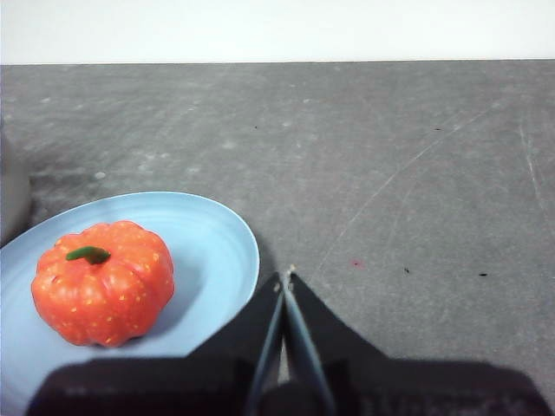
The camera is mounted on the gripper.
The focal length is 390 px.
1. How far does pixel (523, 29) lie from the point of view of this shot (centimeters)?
64.4
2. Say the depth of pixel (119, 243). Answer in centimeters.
24.2
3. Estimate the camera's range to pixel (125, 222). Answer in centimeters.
26.0
